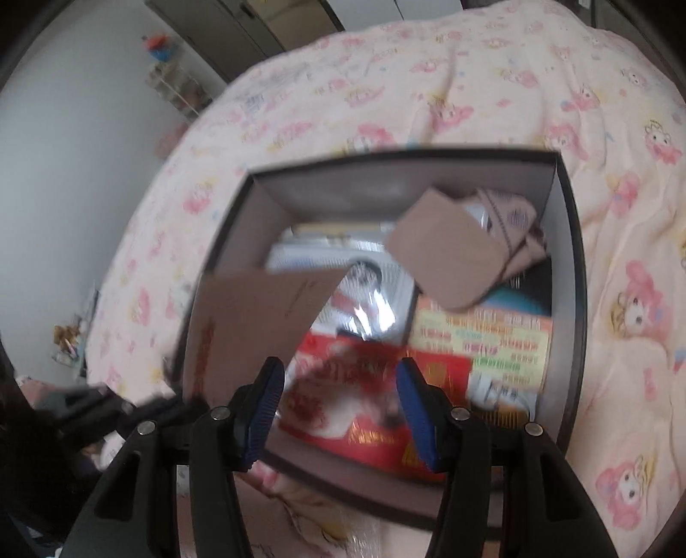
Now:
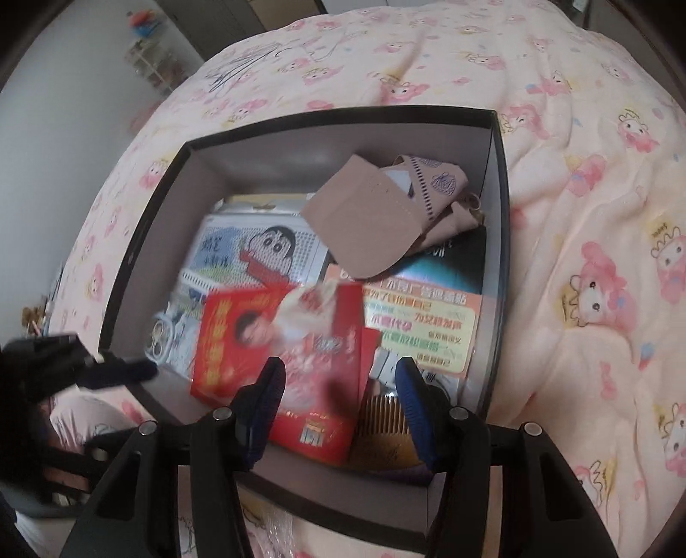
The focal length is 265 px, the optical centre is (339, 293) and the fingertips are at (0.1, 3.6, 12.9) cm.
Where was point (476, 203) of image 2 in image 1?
[540, 233]
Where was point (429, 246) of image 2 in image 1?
[509, 276]
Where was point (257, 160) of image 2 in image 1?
[326, 192]
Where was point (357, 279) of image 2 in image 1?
[447, 309]
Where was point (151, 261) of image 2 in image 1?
[225, 292]
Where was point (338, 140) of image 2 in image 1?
[412, 175]
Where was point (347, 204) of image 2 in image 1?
[430, 238]
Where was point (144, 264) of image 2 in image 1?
[219, 296]
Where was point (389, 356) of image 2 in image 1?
[481, 379]
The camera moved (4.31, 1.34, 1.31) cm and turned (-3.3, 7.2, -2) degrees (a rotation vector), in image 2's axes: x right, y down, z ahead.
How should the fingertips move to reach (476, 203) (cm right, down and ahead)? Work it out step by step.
In image 1: (540, 233)
Lens distortion: significant, but it mostly cancels in the depth
Corrected for the turn = (540, 233) rotated by (3.3, -7.2, 2) degrees = (496, 228)
Disparity in y = 228 − 203 = 25 px
Pixels from centre = 228 − 293 = -65 px
Depth = (focal length × move down − pixels from centre × move ahead) / disparity = (265 × 1.34 − (-65) × 1.31) / 25 = (355.1 − (-85.15)) / 25 = 440.25 / 25 = 17.6 cm
Right of the camera ≈ 10.5 cm
Down from the camera ≈ -6.9 cm
Offset = (right, down, depth) − fingertips = (10.5, -6.9, 17.6) − (0.1, 3.6, 12.9) = (10.4, -10.5, 4.7) cm
Would the fingertips close on that exact spot? no
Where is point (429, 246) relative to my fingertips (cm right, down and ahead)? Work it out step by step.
In image 1: (509, 276)
Lens distortion: too large to triangulate
Depth by eye ≈ 16.3 cm
Right of the camera ≈ 5.8 cm
Down from the camera ≈ -3.1 cm
Offset = (right, down, depth) − fingertips = (5.8, -3.1, 16.3) − (0.1, 3.6, 12.9) = (5.7, -6.7, 3.4) cm
Would the fingertips close on that exact spot? no
